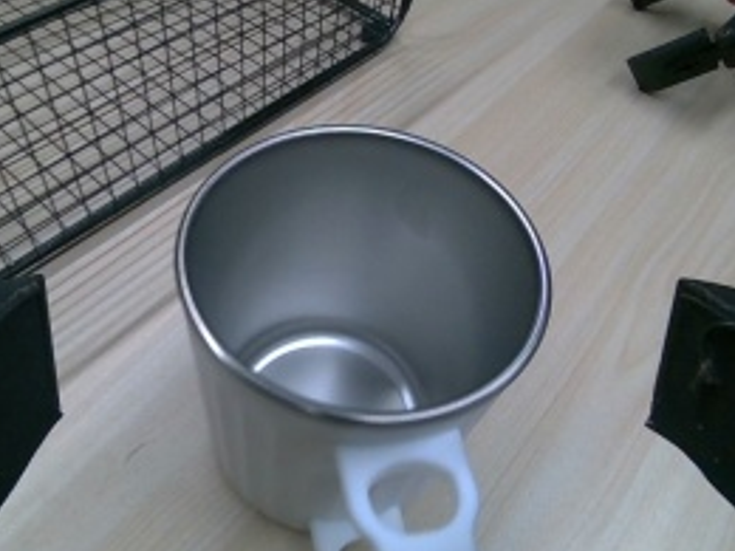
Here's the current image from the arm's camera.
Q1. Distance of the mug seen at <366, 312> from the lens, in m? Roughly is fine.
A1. 0.22

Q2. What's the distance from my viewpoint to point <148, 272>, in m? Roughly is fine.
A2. 0.25

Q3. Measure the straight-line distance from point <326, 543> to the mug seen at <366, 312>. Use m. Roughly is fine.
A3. 0.08

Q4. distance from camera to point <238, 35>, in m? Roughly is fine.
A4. 0.36

